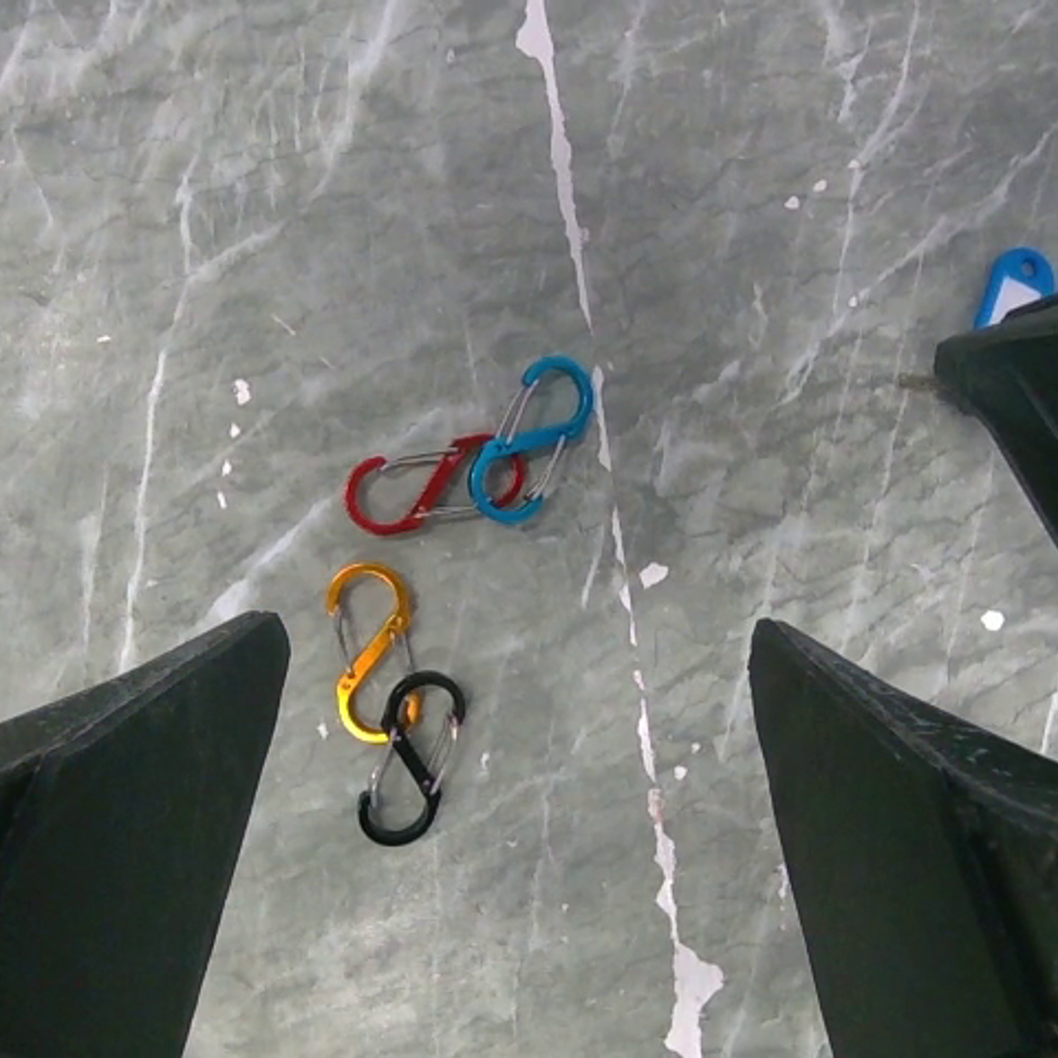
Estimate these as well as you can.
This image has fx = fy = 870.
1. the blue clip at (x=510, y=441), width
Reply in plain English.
Maybe 1.9 centimeters.
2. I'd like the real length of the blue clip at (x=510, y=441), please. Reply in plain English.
I'd guess 5.2 centimeters.
